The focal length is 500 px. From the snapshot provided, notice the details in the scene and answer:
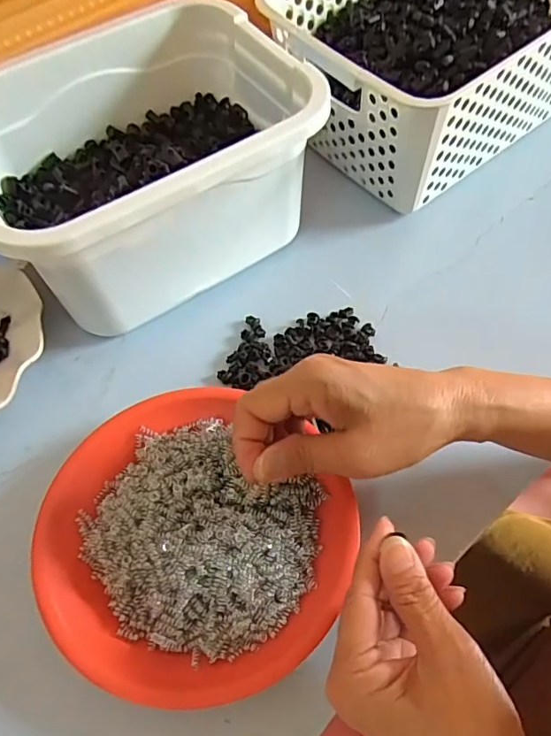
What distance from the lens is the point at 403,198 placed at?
459 millimetres

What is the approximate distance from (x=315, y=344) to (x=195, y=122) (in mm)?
227

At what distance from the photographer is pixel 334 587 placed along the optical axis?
0.929 ft

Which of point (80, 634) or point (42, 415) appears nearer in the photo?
point (80, 634)

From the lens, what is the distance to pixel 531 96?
0.453m

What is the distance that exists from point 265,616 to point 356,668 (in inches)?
3.42

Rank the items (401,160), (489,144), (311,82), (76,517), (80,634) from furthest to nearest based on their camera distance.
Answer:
(489,144), (401,160), (311,82), (76,517), (80,634)

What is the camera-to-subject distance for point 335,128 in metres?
0.460

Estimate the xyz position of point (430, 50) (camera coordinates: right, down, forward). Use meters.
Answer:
(0.123, -0.243, 0.431)

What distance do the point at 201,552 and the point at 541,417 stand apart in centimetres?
20.4

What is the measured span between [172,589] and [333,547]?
100 millimetres

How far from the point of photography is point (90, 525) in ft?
1.056

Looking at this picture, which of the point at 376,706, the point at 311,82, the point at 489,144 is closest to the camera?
the point at 376,706

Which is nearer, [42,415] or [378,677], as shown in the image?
[378,677]

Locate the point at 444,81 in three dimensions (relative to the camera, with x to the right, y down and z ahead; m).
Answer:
(0.132, -0.216, 0.422)

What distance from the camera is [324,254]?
46.2cm

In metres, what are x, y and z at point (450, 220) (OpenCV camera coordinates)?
(0.156, -0.126, 0.465)

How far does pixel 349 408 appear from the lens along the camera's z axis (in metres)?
0.255

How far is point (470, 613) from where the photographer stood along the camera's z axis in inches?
15.95

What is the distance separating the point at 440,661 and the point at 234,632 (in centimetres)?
12.5

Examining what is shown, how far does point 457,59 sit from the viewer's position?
42.9cm

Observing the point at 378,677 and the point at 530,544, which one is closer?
the point at 378,677

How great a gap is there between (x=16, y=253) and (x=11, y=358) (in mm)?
115
